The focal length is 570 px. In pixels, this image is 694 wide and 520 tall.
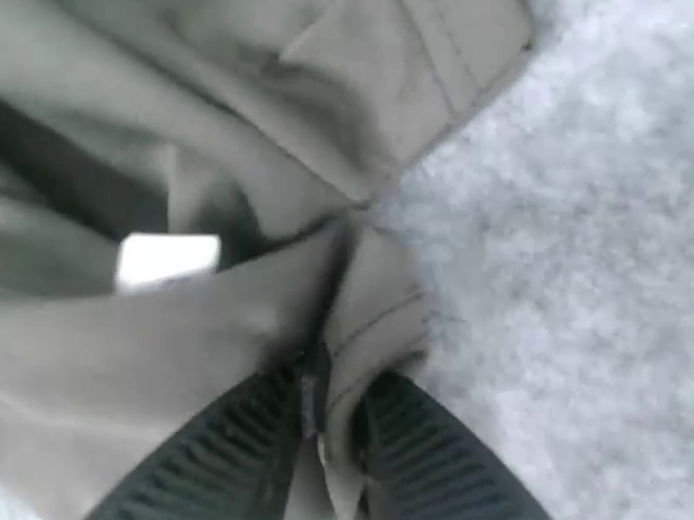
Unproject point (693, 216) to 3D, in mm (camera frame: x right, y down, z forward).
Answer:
(73, -9, 120)

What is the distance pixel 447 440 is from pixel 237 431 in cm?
3.7

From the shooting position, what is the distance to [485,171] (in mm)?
119

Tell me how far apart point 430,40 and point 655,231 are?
0.064m

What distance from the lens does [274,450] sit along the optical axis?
0.323ft

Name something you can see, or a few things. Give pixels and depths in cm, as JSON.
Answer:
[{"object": "olive shirt", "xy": [208, 217], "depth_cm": 12.3}]

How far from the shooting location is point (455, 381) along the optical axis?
15.0cm

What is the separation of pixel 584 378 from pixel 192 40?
4.73 inches

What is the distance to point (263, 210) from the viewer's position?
0.394 feet

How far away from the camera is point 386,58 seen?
0.104 meters

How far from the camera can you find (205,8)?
10.3 centimetres

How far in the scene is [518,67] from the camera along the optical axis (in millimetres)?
107

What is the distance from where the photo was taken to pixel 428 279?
5.25 inches

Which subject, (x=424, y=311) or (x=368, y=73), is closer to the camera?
(x=368, y=73)

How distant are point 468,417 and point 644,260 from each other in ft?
0.205

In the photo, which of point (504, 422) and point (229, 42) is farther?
point (504, 422)

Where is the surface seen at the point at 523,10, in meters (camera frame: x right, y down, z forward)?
(0.031, -0.044, 0.101)
